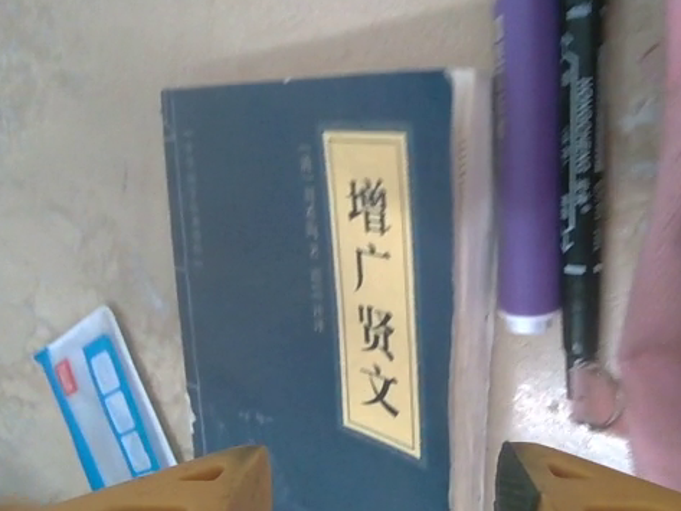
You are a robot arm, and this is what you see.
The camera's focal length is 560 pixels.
Where along the depth axis is the spot at pixel <29, 474>, counting from the camera (metres)? No need to be exact. around 0.38 m
Distance of the spot at pixel <517, 455> from camera < 0.035 m? nope
Give me the direct distance from the spot at pixel <307, 46> to the spot at pixel <675, 124>. Measure in metres. No need to be exact. around 0.11 m
